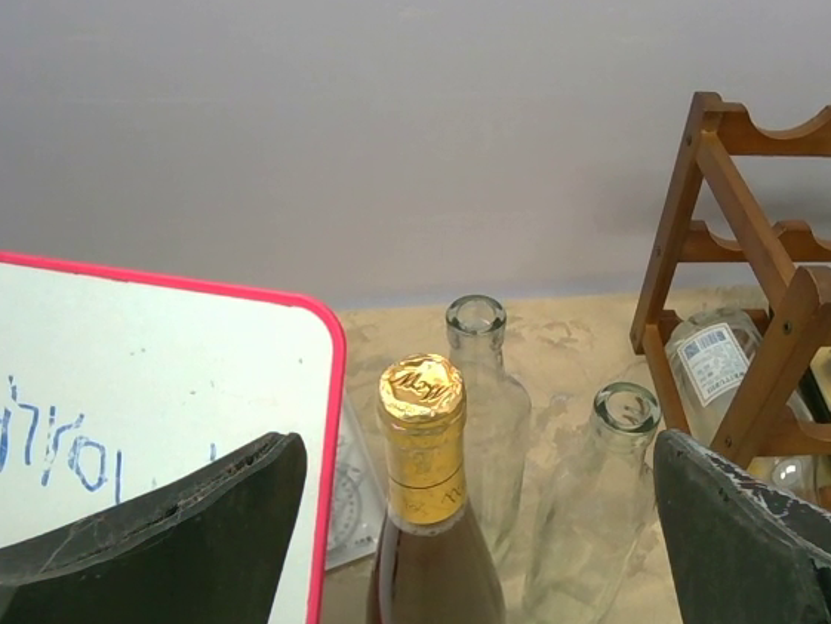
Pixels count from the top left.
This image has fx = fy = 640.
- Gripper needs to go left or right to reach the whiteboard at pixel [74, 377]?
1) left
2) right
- 1) left
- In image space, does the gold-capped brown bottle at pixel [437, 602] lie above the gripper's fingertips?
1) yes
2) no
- 2) no
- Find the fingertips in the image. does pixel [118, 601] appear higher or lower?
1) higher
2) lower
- 2) lower
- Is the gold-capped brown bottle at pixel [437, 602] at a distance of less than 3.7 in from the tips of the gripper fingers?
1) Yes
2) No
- 2) No
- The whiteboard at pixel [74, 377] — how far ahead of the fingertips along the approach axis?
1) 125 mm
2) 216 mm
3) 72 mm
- 1) 125 mm
